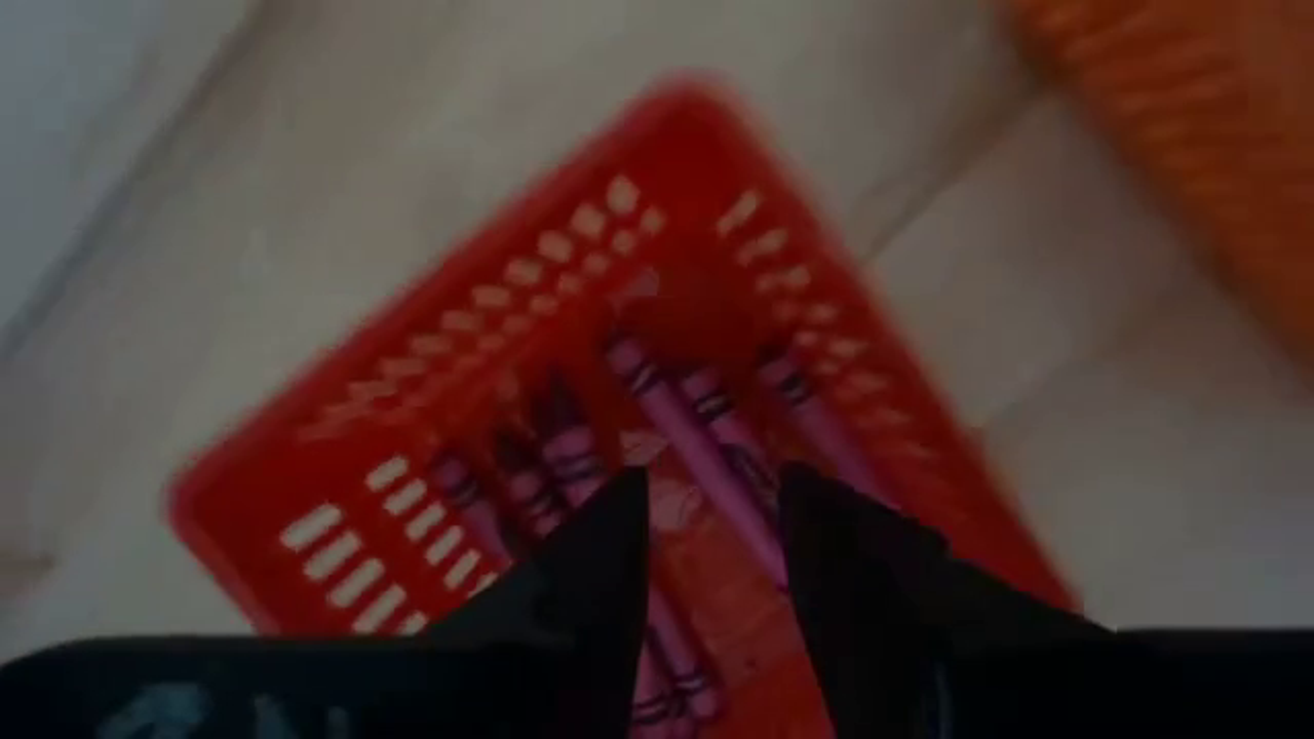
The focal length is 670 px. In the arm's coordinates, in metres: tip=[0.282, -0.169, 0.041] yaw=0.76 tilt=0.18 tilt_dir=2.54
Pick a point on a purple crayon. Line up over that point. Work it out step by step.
Purple crayon: at (668, 411)
Where the gripper would land: (714, 427)
Gap right in the image ≈ -0.011 m
Gap up in the image ≈ 0.003 m
Image right, in the arm's axes = (cos(yaw), sin(yaw)) = (cos(0.76), sin(0.76)) = (0.725, 0.689)
Image up, in the arm's axes = (-sin(yaw), cos(yaw)) = (-0.689, 0.725)
Move = gap right × image right + gap up × image up = -0.011 × (0.725, 0.689) + 0.003 × (-0.689, 0.725) = (-0.010, -0.005) m
Target = tip + move = (0.282, -0.169) + (-0.010, -0.005) = (0.272, -0.174) m
Length of the move = √((-0.010)² + (-0.005)²) = 0.011 m
Lined up before the move (within 0.02 m)? 0.011 < 0.02, so yes
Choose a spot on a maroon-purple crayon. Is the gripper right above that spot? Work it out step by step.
Maroon-purple crayon: at (705, 389)
Where the gripper would land: (714, 427)
Gap right in the image ≈ -0.002 m
Gap up in the image ≈ 0.009 m
Image right, in the arm's axes = (cos(yaw), sin(yaw)) = (cos(0.76), sin(0.76)) = (0.725, 0.689)
Image up, in the arm's axes = (-sin(yaw), cos(yaw)) = (-0.689, 0.725)
Move = gap right × image right + gap up × image up = -0.002 × (0.725, 0.689) + 0.009 × (-0.689, 0.725) = (-0.008, 0.005) m
Target = tip + move = (0.282, -0.169) + (-0.008, 0.005) = (0.274, -0.164) m
Length of the move = √((-0.008)² + 0.005²) = 0.009 m
Lined up (within 0.02 m)? 0.009 < 0.02, so yes
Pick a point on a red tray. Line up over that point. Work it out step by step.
Red tray: at (284, 520)
Where the gripper would land: (714, 427)
Gap right in the image ≈ -0.080 m
Gap up in the image ≈ -0.009 m
Image right, in the arm's axes = (cos(yaw), sin(yaw)) = (cos(0.76), sin(0.76)) = (0.725, 0.689)
Image up, in the arm's axes = (-sin(yaw), cos(yaw)) = (-0.689, 0.725)
Move = gap right × image right + gap up × image up = -0.080 × (0.725, 0.689) + (-0.009) × (-0.689, 0.725) = (-0.052, -0.062) m
Target = tip + move = (0.282, -0.169) + (-0.052, -0.062) = (0.230, -0.231) m
Length of the move = √((-0.052)² + (-0.062)²) = 0.081 m
Lined up before the move (within 0.02 m)? 0.081 ≥ 0.02, so no
